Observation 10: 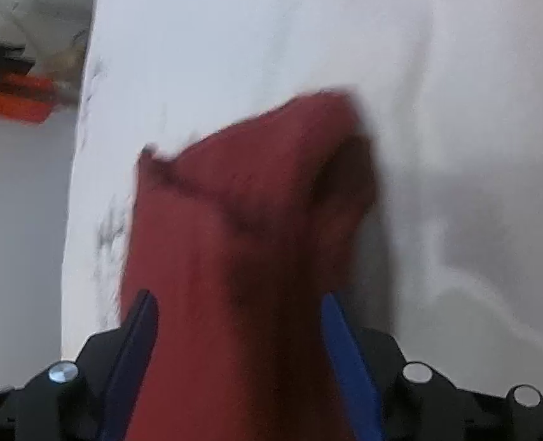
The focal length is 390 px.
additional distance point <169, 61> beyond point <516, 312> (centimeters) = 34.4
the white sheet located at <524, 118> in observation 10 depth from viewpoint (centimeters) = 14.1
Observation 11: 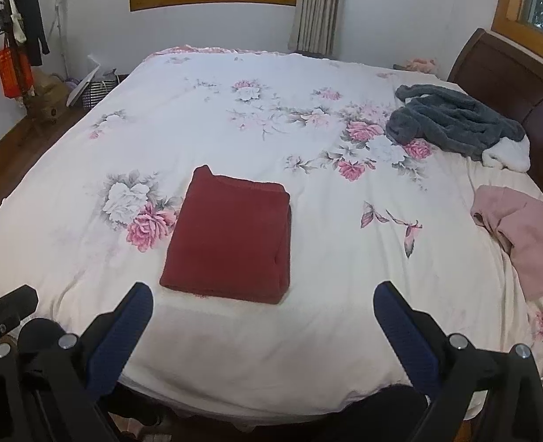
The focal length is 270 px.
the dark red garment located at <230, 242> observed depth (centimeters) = 52.5
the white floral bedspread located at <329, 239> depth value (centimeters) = 58.7
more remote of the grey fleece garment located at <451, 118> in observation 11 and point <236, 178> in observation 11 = grey fleece garment located at <451, 118> in observation 11
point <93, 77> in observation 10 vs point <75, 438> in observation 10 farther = point <93, 77> in observation 10
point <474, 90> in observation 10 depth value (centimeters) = 16.2
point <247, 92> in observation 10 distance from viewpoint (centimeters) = 32.8
